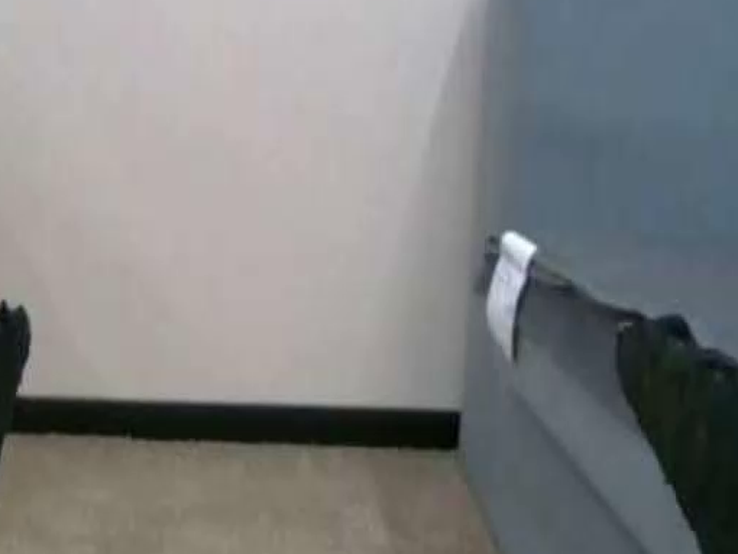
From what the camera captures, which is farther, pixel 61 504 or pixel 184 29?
pixel 184 29

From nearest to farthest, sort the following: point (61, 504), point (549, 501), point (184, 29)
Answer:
1. point (549, 501)
2. point (61, 504)
3. point (184, 29)

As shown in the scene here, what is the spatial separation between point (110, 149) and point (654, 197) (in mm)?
739

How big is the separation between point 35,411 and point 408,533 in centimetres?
60.0

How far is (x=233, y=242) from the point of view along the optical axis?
1059mm

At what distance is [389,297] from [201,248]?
29.6cm

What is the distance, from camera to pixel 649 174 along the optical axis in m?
0.926

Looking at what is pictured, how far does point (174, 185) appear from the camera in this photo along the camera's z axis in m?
1.035

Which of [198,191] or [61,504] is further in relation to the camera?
[198,191]

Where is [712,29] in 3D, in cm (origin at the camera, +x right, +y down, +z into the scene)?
(40.4, -22.0, 92.6)

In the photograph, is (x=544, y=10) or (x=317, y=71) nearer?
(x=544, y=10)

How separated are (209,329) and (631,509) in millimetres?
705

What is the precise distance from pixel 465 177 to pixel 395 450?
337mm

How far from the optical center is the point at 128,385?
1.063 meters

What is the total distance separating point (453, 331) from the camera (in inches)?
44.46

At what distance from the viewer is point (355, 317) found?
1.104 meters

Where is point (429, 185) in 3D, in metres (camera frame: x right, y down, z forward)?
(0.084, -0.101, 1.089)

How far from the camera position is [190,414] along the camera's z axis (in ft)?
3.548

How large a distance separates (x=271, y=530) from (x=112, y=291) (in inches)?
15.17

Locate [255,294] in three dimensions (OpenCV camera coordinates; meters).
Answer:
(-0.179, 0.021, 1.076)

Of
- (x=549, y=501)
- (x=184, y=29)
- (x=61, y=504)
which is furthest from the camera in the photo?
(x=184, y=29)

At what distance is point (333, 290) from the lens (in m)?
1.092

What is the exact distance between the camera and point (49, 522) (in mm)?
843
